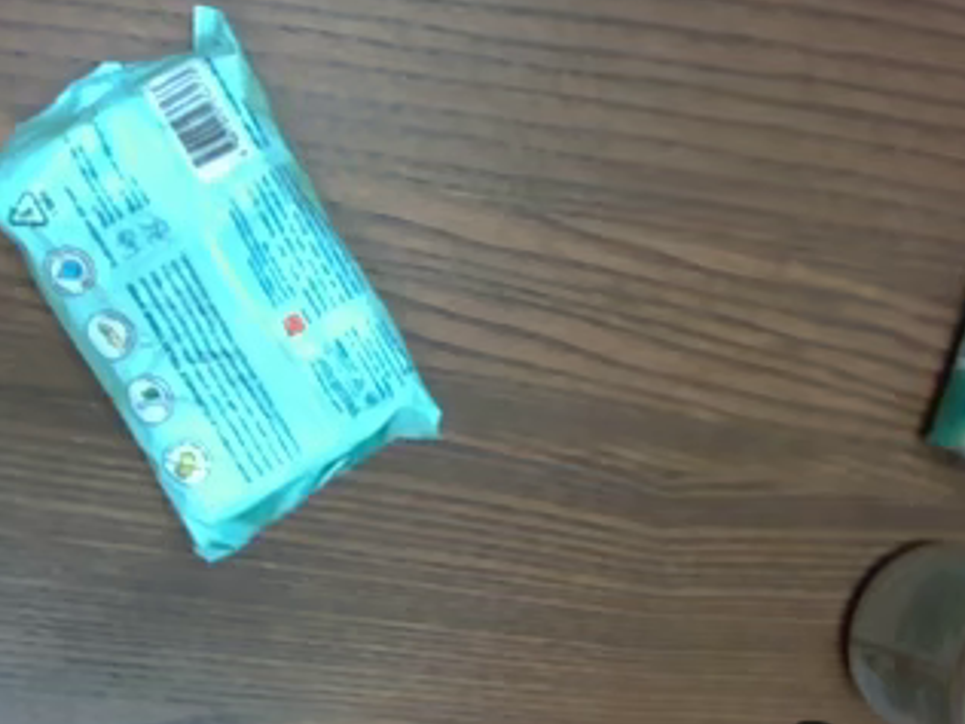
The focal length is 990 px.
Question: If an object sitting exactly at the photo's centre swapped places with the barcode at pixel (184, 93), which way would the barcode move, left or right?
Answer: Right.

Question: After turning this image 90 degrees to the left, is the packet at pixel (145, 193) in the bottom or top half?
Answer: Bottom.

Question: From which side should air be blown at the barcode to move it toward the photo's middle, right or left?
Answer: Left.

